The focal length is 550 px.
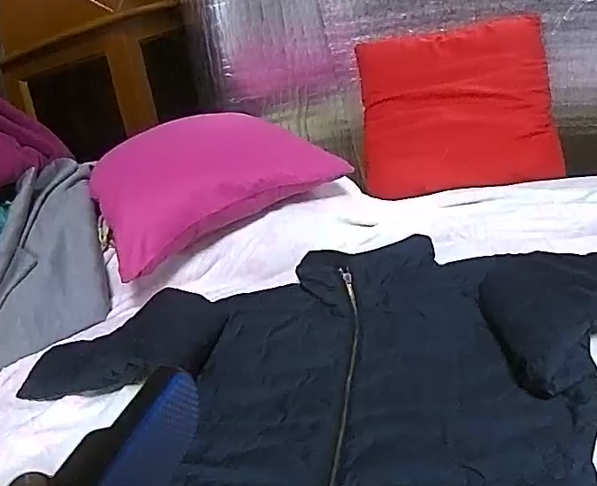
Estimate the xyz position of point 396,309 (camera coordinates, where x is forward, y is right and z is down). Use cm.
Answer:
(64.1, 11.6, 8.0)

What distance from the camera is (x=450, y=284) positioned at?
645 millimetres

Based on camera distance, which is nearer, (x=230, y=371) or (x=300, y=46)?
(x=230, y=371)

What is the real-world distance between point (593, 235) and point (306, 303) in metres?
0.43

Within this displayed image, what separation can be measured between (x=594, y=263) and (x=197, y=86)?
1.03m

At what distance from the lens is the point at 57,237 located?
91.4cm

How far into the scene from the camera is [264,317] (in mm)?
701

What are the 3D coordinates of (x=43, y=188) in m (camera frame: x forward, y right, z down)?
(0.964, -0.495, -0.095)

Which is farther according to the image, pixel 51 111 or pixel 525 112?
pixel 51 111

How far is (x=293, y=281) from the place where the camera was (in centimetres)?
82.5

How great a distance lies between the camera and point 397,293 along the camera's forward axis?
2.168 feet

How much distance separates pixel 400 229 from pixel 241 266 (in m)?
0.26

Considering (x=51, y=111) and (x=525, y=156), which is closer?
(x=525, y=156)

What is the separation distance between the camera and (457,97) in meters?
1.04

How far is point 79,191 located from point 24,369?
35.3 cm

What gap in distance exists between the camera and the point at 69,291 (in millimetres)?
865

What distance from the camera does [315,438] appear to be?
507 millimetres

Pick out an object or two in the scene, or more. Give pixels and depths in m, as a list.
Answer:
- long navy-blue quilted zip-up coat (409, 430): 0.476 m
